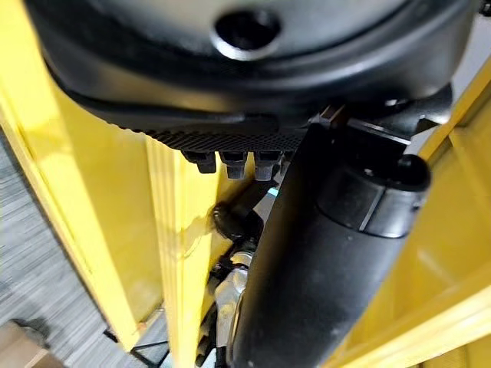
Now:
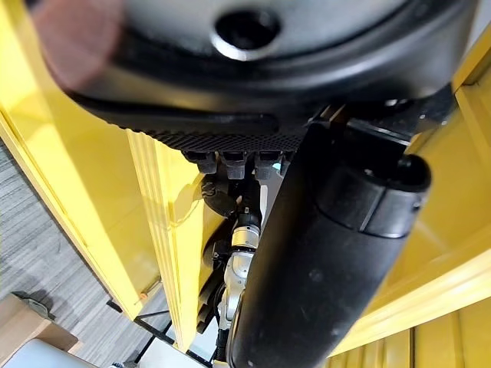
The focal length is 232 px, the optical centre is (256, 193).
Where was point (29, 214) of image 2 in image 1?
[38, 240]
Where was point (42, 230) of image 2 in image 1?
[48, 256]
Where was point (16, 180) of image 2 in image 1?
[29, 208]
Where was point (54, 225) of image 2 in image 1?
[61, 252]
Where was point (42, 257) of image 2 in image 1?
[45, 283]
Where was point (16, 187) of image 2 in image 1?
[28, 214]
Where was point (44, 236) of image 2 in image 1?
[49, 263]
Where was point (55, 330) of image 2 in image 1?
[50, 360]
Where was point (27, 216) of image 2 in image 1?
[35, 243]
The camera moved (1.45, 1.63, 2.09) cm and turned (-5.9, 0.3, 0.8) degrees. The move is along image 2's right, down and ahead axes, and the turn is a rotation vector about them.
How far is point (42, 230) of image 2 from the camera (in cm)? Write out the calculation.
In image 1: (48, 256)
Lens distortion: small
Corrected for the turn = (48, 256) rotated by (5.9, -0.3, -0.8) degrees = (51, 234)
Parallax in x = 51 - 42 = 9 px, too small to triangulate
Depth ≈ 83.8 cm
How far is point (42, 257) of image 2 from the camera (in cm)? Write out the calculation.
In image 1: (45, 283)
Lens distortion: small
Corrected for the turn = (45, 283) rotated by (5.9, -0.3, -0.8) degrees = (51, 260)
Parallax in x = 51 - 42 = 9 px, too small to triangulate
Depth ≈ 87.9 cm
